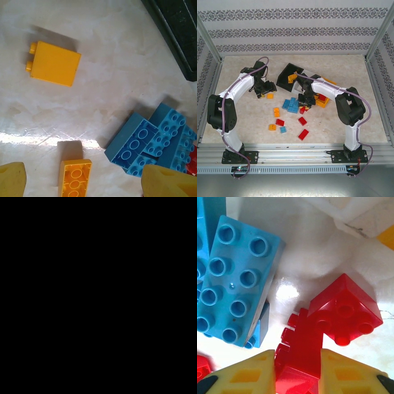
What's the straight-line gap from fingertip to the upside-down orange-yellow brick @ (75, 183)? Roughly is fine. -> 5 inches
